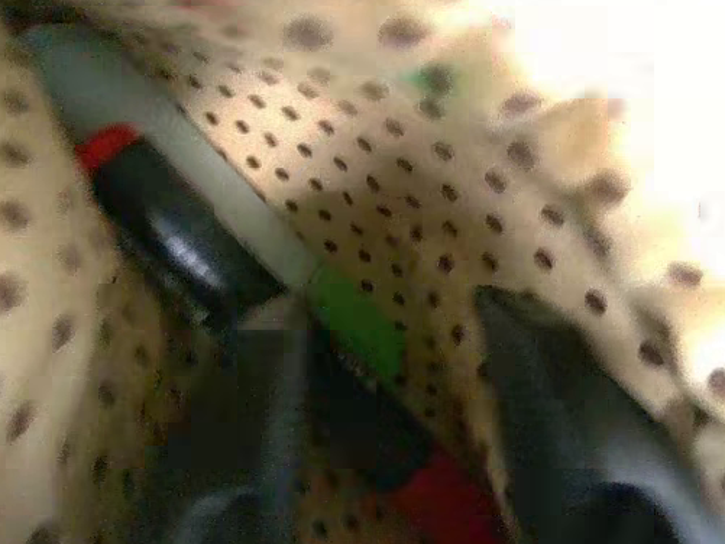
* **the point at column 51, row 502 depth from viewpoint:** 6.4 cm
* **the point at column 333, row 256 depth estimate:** 12.5 cm
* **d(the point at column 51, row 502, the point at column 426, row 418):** 6.9 cm
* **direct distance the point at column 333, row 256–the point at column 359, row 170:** 2.1 cm
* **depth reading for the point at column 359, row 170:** 11.6 cm
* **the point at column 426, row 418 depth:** 11.5 cm
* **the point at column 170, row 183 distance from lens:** 10.5 cm
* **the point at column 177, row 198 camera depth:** 10.4 cm
